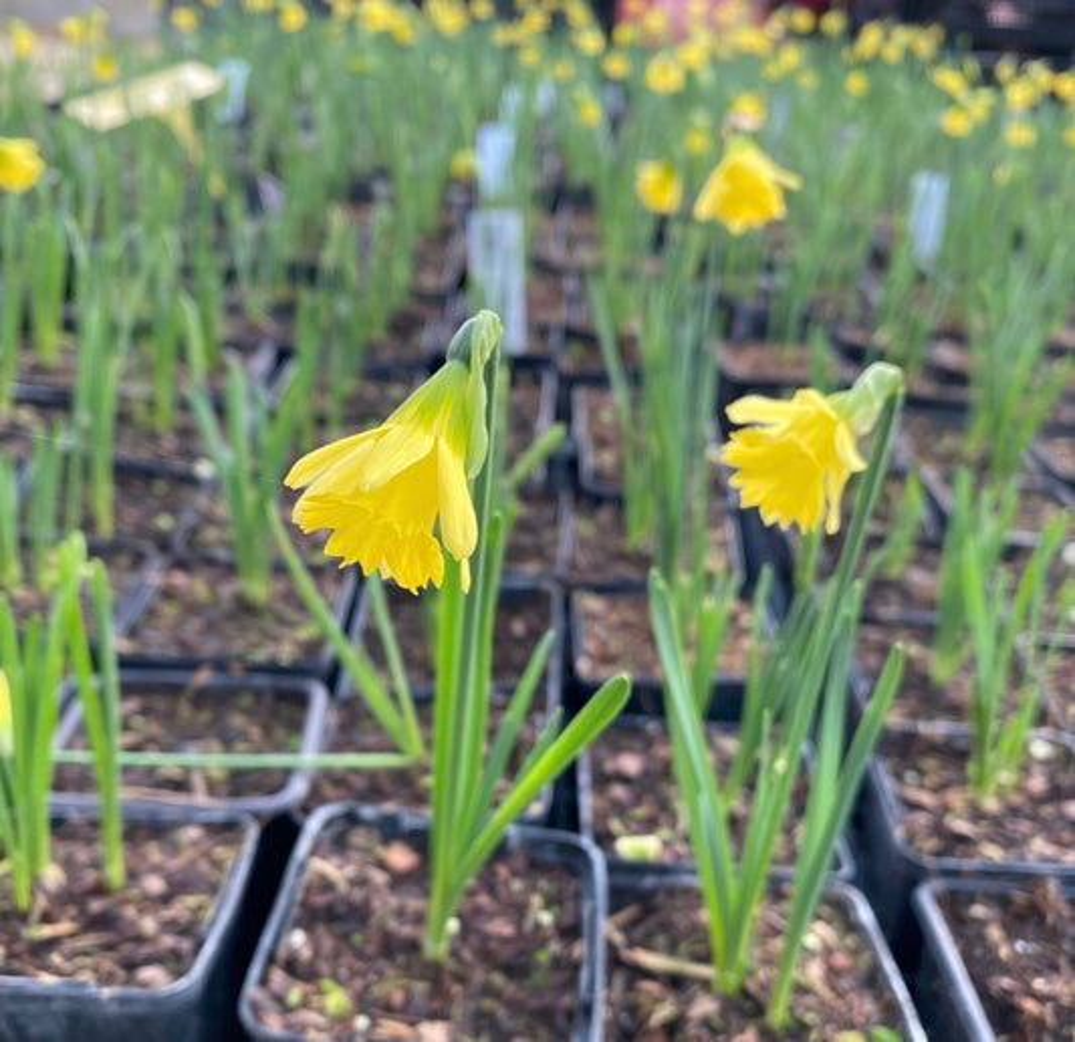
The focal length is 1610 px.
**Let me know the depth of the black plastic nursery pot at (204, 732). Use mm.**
521

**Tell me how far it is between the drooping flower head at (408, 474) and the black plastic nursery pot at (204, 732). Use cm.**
22.3

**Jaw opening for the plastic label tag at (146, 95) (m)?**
0.022

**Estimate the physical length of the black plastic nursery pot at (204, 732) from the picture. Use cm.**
8.6

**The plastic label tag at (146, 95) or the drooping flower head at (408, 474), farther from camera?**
plastic label tag

